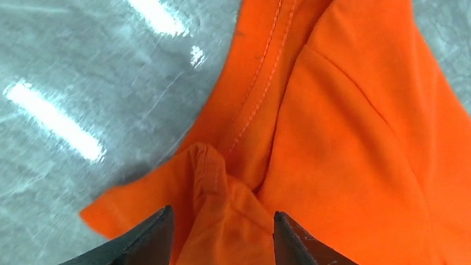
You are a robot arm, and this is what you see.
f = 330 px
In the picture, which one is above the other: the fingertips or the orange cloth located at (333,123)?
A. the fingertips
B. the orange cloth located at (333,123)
B

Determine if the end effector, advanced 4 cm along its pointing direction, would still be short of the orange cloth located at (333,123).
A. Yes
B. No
A

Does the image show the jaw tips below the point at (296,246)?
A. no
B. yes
A

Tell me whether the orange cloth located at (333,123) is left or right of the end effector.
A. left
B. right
B

